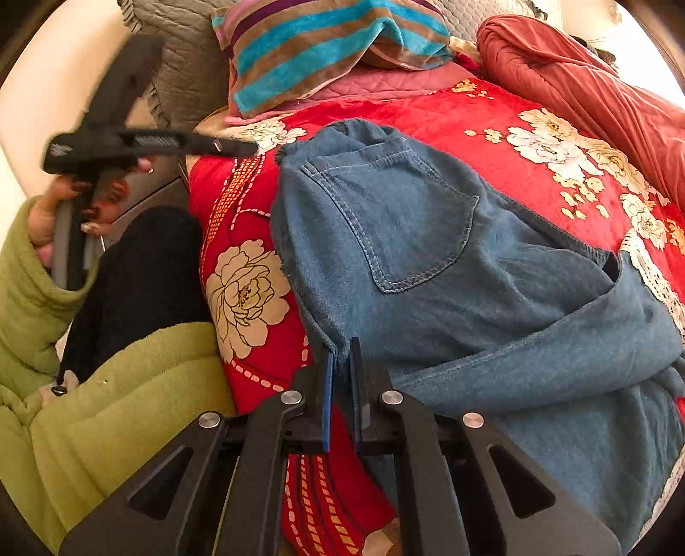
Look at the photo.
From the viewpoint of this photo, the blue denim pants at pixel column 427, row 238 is 6.0 in away.
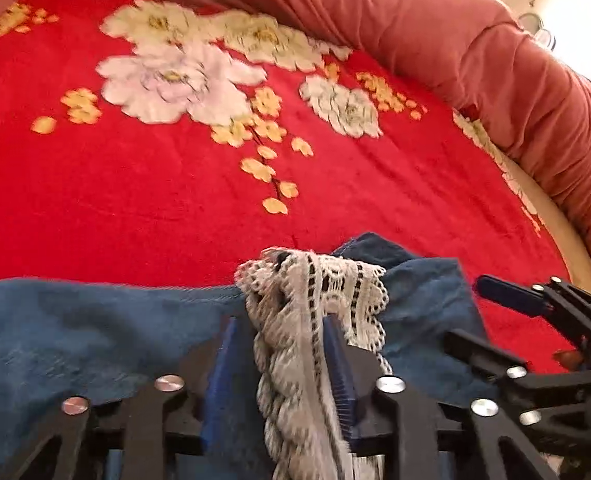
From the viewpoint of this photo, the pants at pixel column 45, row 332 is 3.4 in away.
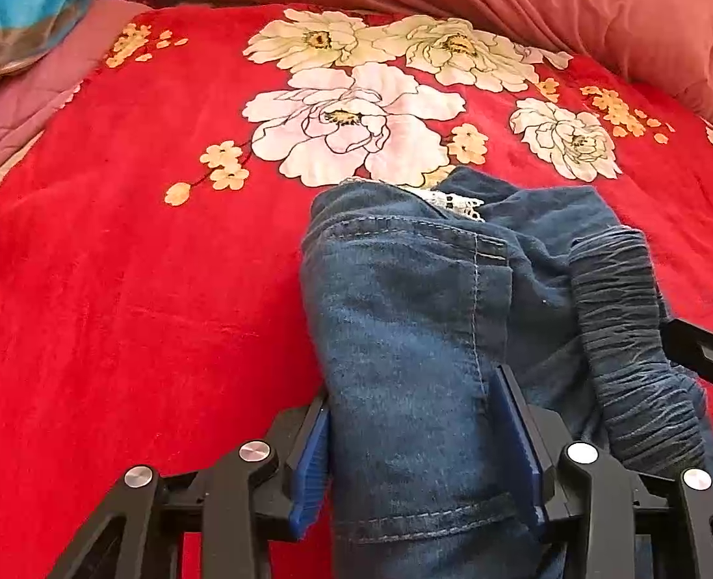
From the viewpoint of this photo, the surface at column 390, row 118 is 10.6 in away.
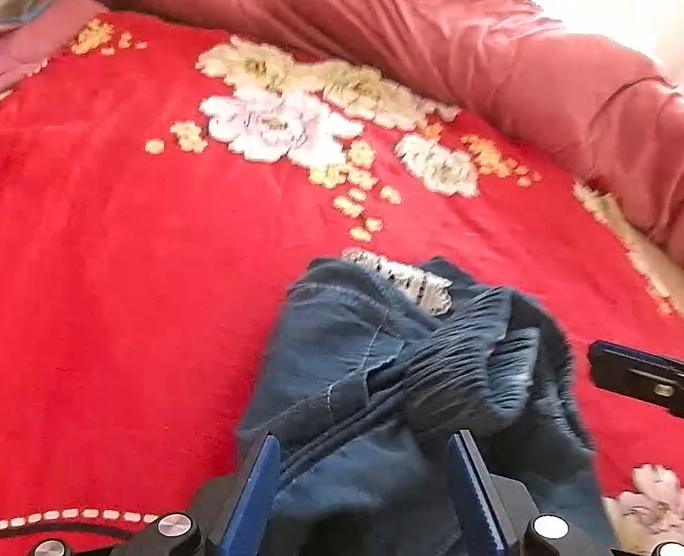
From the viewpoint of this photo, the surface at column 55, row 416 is 6.2 in away.
